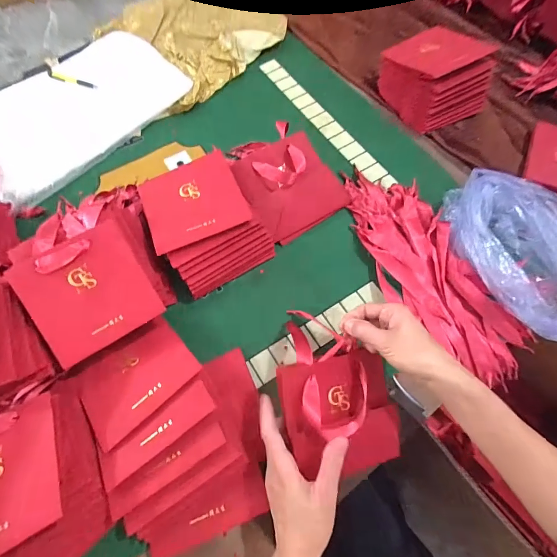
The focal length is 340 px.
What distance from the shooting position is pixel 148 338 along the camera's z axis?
0.464m

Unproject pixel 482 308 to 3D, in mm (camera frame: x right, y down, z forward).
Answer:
(283, 42, 476)

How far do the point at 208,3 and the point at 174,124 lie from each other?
0.369 m

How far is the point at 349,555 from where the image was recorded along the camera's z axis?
1.547ft

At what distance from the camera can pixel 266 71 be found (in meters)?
0.703

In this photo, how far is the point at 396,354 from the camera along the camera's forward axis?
0.371 m

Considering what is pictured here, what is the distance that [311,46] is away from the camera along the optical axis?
73.3 cm

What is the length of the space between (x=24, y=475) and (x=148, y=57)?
75.3 centimetres

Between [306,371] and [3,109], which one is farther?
[3,109]

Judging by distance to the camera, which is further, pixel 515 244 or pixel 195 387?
pixel 515 244

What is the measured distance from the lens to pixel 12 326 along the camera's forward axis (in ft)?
1.355

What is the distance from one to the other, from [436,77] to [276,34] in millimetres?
368

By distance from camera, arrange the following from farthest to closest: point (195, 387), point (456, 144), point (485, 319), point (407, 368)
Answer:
point (456, 144), point (485, 319), point (195, 387), point (407, 368)

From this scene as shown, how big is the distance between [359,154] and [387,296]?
0.916 feet

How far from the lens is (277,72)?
0.704m

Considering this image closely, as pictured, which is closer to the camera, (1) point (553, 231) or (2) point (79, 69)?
(1) point (553, 231)

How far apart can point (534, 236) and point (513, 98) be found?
1.124 feet

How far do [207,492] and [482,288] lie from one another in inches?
17.28

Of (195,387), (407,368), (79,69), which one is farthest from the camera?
(79,69)

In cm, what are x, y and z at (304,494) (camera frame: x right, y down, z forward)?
(2.6, 21.3, 33.9)

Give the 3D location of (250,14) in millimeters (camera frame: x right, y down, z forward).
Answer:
(-63, -587, 764)

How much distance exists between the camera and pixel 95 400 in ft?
1.412

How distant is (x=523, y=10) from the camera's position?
0.718m
